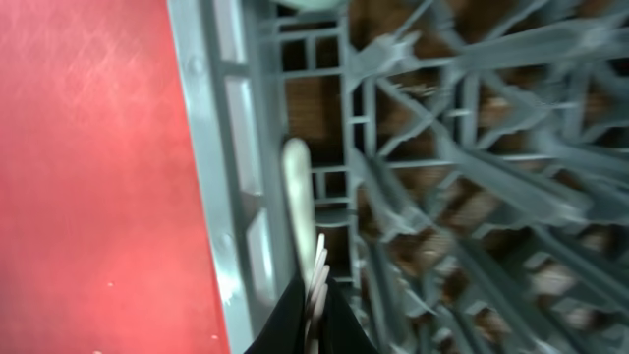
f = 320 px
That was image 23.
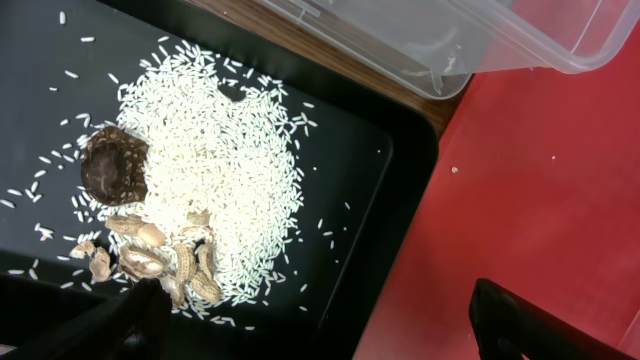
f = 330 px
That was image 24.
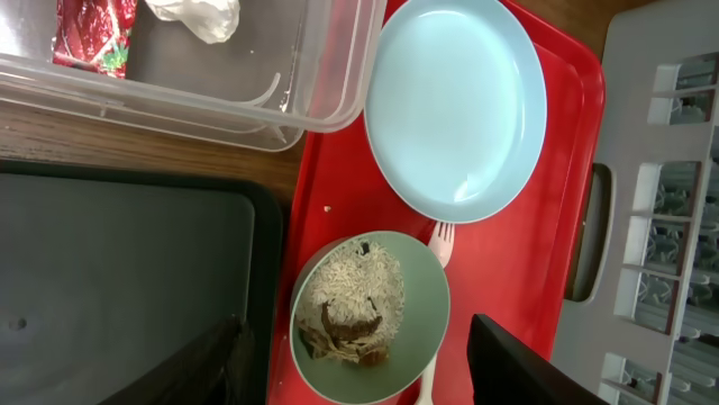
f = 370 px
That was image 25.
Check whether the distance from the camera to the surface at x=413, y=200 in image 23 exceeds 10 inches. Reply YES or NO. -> NO
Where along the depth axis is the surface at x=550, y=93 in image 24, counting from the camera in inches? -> 9.6
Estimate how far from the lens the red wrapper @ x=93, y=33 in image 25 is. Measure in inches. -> 7.4
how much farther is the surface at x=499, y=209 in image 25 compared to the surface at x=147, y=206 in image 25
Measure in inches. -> 4.0
